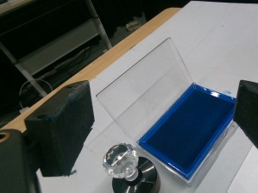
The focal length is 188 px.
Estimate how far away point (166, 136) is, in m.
0.246
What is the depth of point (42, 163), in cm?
7.0
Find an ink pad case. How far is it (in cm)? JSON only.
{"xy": [190, 129], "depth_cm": 24.6}
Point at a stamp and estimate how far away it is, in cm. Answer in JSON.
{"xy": [129, 171], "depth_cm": 17.3}
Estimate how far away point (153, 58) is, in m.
0.258
